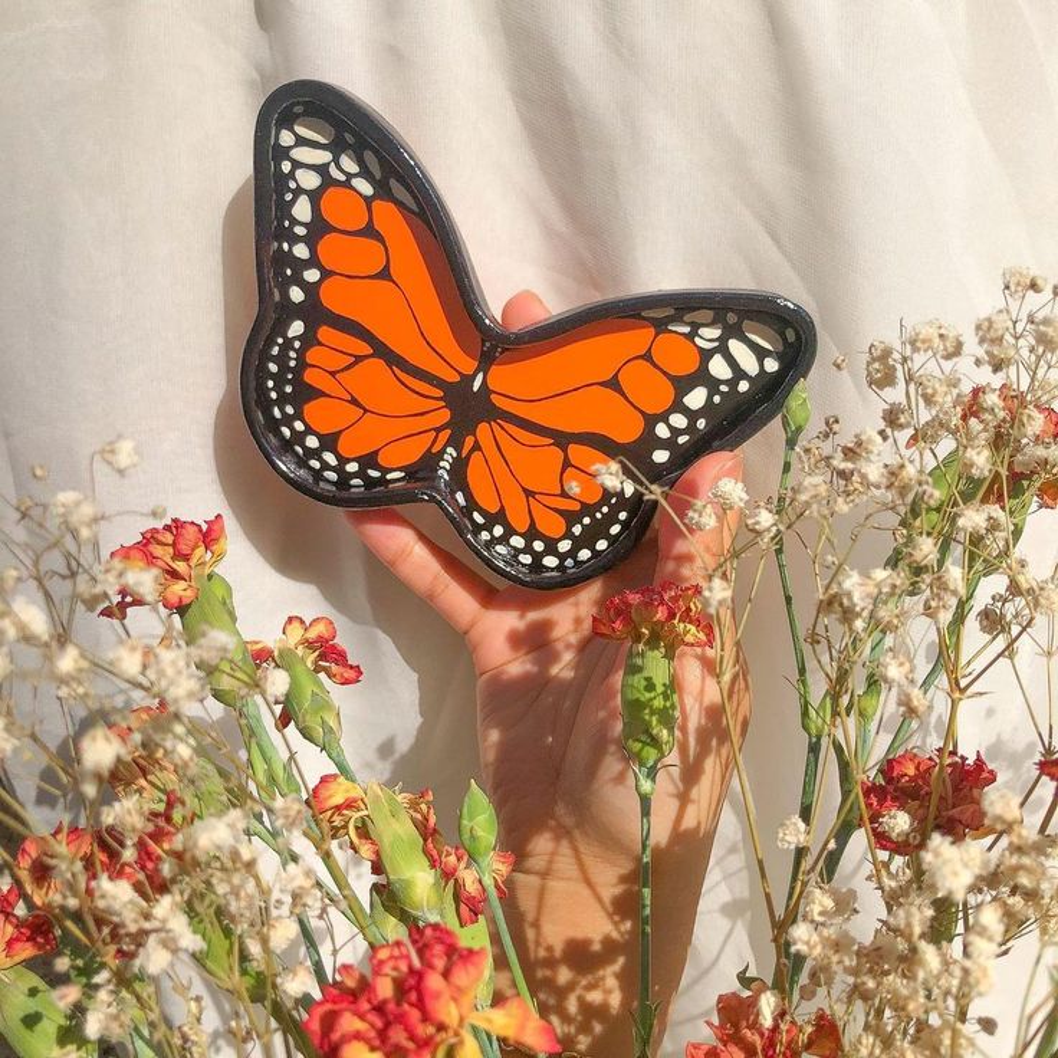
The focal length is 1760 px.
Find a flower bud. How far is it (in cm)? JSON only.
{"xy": [649, 712], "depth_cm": 44.8}
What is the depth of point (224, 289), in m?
0.568
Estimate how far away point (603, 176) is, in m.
0.539
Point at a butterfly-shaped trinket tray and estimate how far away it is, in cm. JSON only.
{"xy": [462, 378], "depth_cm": 53.9}
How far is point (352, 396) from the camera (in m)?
0.548
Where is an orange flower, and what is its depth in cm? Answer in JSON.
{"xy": [420, 1004], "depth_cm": 36.5}
